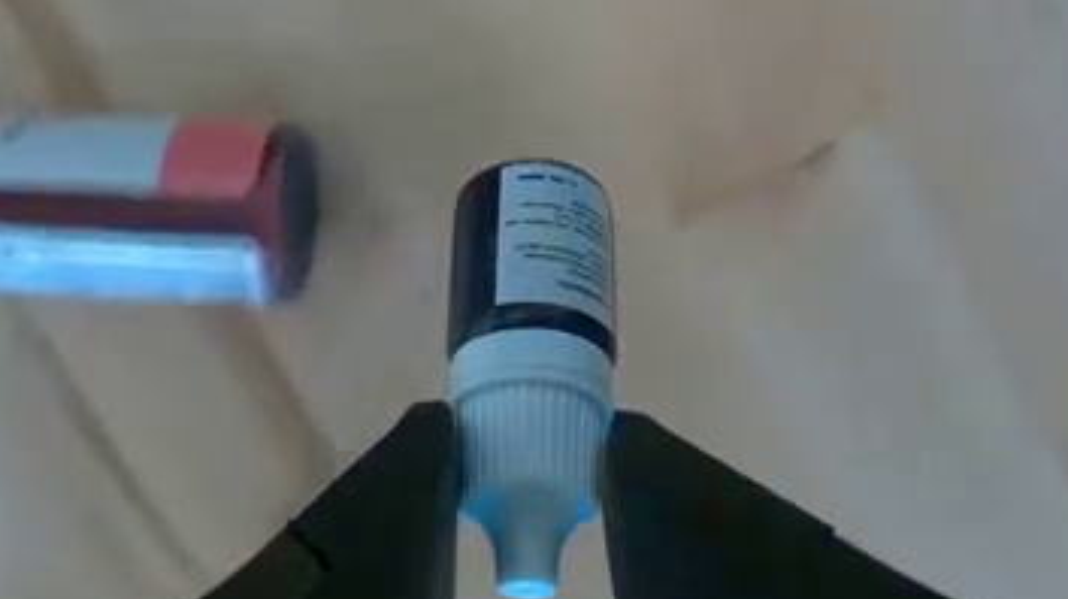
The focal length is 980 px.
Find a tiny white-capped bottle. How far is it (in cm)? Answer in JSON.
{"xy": [530, 301], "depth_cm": 11.7}
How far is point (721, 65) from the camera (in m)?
0.216
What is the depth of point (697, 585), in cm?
7.6
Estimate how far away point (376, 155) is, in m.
0.225
